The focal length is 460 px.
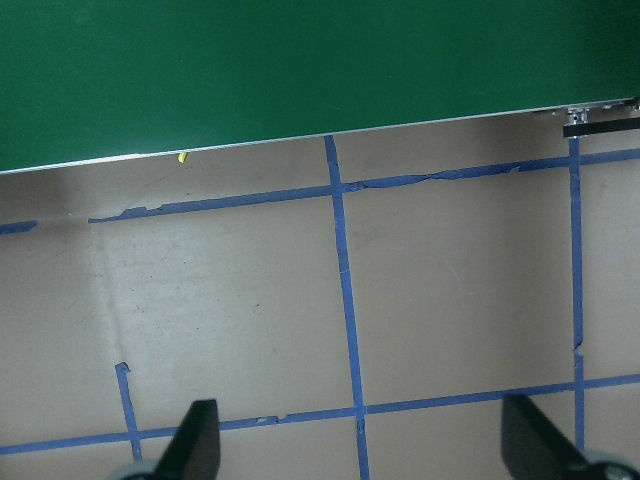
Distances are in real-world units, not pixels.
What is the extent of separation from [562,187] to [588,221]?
0.152 feet

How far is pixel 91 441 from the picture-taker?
1.666 feet

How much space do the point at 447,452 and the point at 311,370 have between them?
0.181m

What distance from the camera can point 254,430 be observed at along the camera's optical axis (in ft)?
1.671

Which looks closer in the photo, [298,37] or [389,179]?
[298,37]

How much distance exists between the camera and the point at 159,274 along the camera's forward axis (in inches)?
18.87

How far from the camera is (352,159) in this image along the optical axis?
18.24 inches

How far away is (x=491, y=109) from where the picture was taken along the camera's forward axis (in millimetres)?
385

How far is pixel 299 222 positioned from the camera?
1.551ft

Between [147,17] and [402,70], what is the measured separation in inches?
8.32

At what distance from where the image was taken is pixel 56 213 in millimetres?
467

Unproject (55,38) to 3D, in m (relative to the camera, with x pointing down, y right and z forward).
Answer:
(-0.163, -0.218, 0.374)

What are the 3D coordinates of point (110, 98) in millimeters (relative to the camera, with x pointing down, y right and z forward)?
(-117, -177, 382)

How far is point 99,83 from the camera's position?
38.0 centimetres

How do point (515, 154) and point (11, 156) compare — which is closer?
point (11, 156)

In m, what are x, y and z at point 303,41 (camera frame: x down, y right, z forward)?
(-0.161, -0.017, 0.377)

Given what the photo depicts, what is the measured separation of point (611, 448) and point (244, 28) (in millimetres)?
583

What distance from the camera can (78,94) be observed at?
0.381m

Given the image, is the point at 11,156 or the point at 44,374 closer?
the point at 11,156

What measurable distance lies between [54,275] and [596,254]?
1.853 ft

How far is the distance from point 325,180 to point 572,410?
0.374 m
